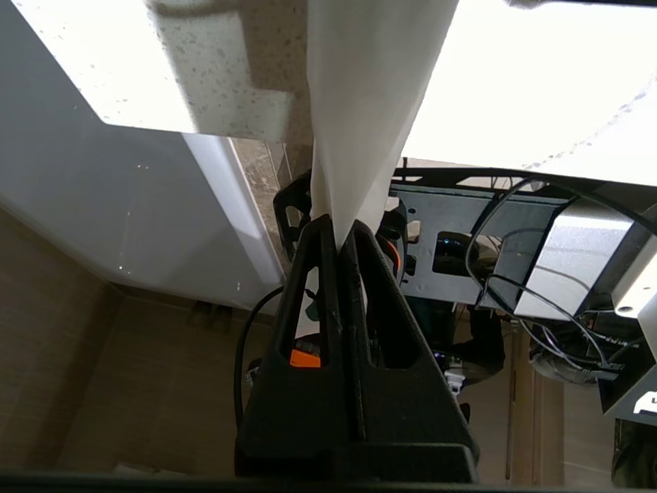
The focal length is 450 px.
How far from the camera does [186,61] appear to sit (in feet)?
0.748

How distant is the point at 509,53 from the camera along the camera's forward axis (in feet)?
0.624

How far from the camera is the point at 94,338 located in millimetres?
1617

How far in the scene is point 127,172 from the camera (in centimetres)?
86.5

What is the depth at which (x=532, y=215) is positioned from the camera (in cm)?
35.6

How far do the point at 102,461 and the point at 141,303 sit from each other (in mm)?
589

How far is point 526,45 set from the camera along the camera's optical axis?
186mm

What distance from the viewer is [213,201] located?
874mm

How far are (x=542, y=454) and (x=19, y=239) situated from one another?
6.052 feet

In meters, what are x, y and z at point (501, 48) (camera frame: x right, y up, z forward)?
(0.071, 0.082, 0.188)

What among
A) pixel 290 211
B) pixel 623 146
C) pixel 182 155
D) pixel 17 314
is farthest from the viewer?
pixel 17 314

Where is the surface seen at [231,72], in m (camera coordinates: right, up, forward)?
(-0.051, 0.091, 0.228)

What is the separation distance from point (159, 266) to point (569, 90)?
48.89 inches

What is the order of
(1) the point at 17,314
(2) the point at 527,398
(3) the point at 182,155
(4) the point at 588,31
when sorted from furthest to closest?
(2) the point at 527,398
(1) the point at 17,314
(3) the point at 182,155
(4) the point at 588,31

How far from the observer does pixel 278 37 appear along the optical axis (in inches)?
8.02

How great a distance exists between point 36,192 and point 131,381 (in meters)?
0.877

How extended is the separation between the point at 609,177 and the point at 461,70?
0.351ft

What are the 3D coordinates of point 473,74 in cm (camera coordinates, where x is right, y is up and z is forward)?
(6.4, 7.6, 20.2)

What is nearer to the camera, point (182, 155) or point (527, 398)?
point (182, 155)

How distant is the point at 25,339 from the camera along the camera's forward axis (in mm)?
1322

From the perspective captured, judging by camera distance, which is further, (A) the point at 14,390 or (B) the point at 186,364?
(B) the point at 186,364

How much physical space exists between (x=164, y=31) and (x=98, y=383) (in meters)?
1.746

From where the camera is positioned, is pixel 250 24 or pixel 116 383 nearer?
pixel 250 24
